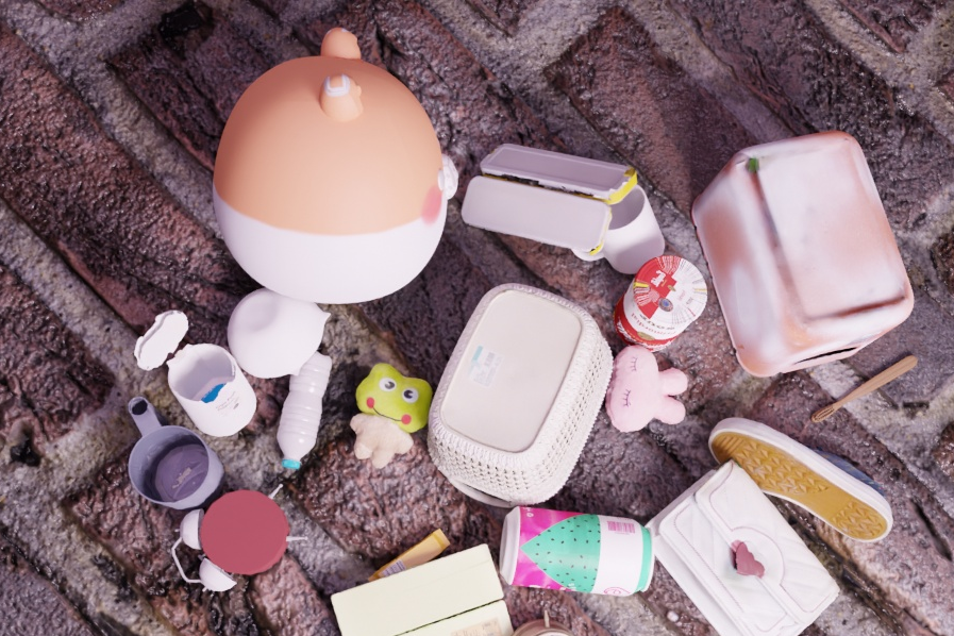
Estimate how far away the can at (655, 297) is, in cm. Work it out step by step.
Edge pixels: (695, 266), (623, 339)
True size ≈ 12.3 cm
Size in pixels = √((695 - 623)² + (339 - 266)²) = 103 px
Focal length ≈ 980 px
Depth = focal length × true size / size in pixels = 980 × 12.3 / 103 = 117.0 cm
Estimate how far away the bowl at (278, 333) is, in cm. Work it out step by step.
Edge pixels: (228, 320), (317, 350)
True size ≈ 10.8 cm
Size in pixels = √((317 - 228)² + (350 - 320)²) = 94 px
Depth = focal length × true size / size in pixels = 980 × 10.8 / 94 = 112.6 cm
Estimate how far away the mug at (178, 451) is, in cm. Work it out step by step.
Edge pixels: (128, 409), (223, 475)
True size ≈ 12.8 cm
Size in pixels = √((223 - 128)² + (475 - 409)²) = 116 px
Depth = focal length × true size / size in pixels = 980 × 12.8 / 116 = 108.1 cm
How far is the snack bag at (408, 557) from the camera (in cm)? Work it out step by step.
Edge pixels: (370, 581), (443, 531)
True size ≈ 10.2 cm
Size in pixels = √((443 - 370)² + (581 - 531)²) = 88 px
Depth = focal length × true size / size in pixels = 980 × 10.2 / 88 = 113.6 cm
